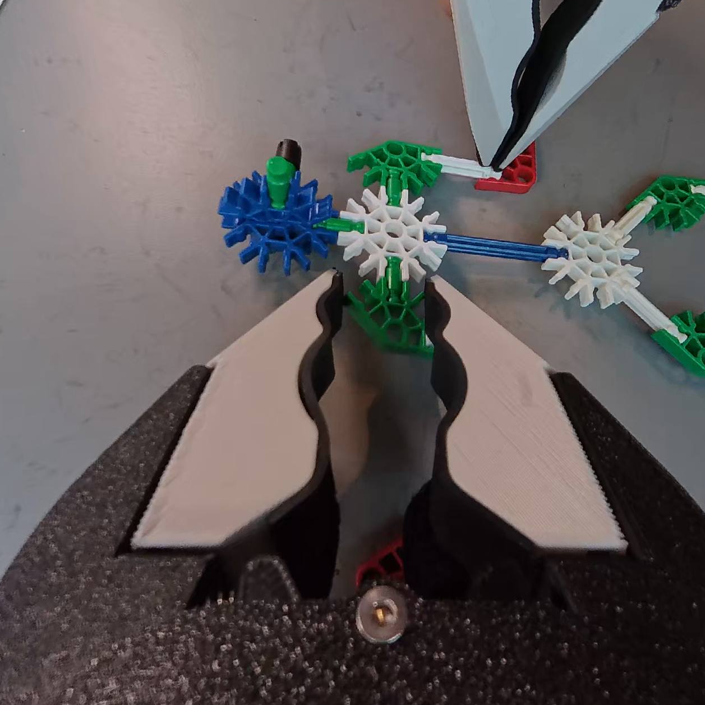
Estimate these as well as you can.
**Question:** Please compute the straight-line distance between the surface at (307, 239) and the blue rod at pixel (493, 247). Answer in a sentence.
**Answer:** The distance from the surface at (307, 239) to the blue rod at pixel (493, 247) is 6.6 centimetres.

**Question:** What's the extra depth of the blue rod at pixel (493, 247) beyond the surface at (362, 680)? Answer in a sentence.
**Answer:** The additional distance from the camera to the blue rod at pixel (493, 247), beyond the surface at (362, 680), is 10.7 centimetres.

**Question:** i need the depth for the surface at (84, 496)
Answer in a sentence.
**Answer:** The surface at (84, 496) sits 7.4 centimetres from the camera.

